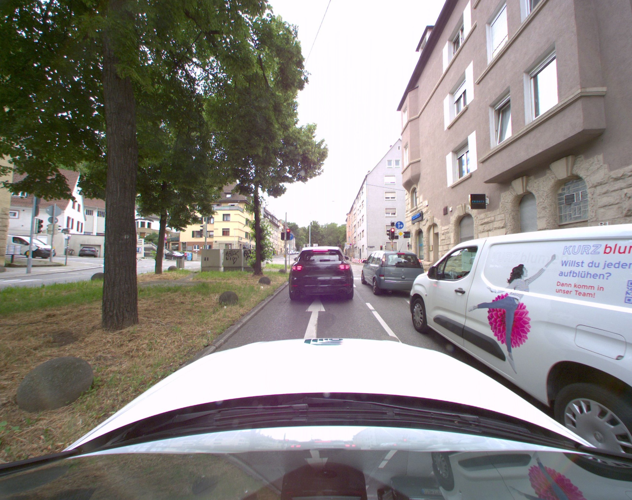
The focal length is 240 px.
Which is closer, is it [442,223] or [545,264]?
[545,264]

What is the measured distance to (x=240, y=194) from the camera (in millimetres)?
10059

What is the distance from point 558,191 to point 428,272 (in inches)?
254

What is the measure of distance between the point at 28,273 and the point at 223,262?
10.5 m

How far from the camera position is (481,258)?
301cm

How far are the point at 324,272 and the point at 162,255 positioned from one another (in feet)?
152

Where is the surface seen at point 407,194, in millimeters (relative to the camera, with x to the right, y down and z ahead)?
(7169, -4370, 19476)

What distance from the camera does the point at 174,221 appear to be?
413 inches

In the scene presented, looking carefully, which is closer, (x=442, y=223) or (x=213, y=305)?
(x=213, y=305)

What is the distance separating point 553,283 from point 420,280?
254 centimetres

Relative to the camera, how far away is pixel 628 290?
1.56 metres

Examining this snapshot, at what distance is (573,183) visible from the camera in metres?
6.60

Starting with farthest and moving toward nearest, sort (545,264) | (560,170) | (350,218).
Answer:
(350,218) → (560,170) → (545,264)

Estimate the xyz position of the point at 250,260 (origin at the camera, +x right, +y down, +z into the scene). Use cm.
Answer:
(-359, 58, 1209)

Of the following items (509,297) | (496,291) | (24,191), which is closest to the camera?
(509,297)

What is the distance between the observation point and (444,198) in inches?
530

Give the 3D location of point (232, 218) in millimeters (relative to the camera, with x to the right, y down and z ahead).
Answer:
(-18294, -6074, 48921)

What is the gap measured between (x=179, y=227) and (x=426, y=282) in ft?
35.3

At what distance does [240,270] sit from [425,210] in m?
12.3

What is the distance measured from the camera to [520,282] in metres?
2.37

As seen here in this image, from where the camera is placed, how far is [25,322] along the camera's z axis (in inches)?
146

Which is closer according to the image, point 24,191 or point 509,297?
point 509,297

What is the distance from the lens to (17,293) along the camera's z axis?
632cm
